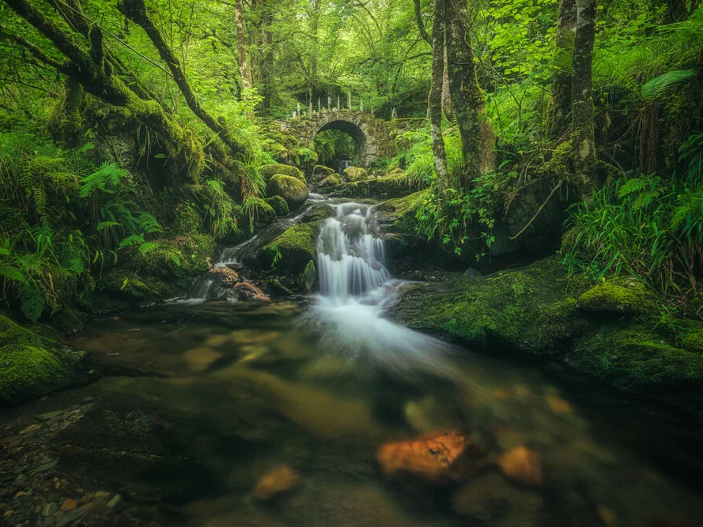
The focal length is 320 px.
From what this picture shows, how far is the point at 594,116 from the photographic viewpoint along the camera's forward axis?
175 inches

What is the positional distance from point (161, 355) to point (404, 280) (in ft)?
15.4

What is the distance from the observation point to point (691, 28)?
3648 millimetres

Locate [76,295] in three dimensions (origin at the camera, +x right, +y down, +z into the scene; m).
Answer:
(-3.91, 0.45, 4.45)

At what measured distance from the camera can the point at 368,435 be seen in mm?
2599

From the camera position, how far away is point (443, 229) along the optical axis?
244 inches

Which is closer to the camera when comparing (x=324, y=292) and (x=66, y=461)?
(x=66, y=461)

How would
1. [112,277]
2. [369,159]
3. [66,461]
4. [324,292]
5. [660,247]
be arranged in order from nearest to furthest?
[66,461]
[660,247]
[112,277]
[324,292]
[369,159]

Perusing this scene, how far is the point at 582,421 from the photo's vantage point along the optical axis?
2.84 m

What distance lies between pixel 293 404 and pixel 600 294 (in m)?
3.41

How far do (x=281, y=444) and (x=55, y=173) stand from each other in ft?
16.5

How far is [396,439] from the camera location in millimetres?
2567

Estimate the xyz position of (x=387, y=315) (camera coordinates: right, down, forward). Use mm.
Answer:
(577, 853, 5277)

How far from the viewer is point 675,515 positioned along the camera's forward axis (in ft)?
6.50

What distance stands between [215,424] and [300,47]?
22.0 m

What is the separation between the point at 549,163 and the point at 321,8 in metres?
21.6

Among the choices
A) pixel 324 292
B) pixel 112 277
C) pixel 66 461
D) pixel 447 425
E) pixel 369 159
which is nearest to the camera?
pixel 66 461

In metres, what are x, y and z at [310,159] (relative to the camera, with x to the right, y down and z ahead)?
(-2.18, -5.45, 16.80)

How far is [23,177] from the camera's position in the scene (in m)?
4.21

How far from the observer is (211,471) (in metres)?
2.12

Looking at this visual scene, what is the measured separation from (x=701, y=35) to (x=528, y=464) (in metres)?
4.88

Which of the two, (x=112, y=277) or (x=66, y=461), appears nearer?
(x=66, y=461)

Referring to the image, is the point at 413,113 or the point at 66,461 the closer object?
the point at 66,461
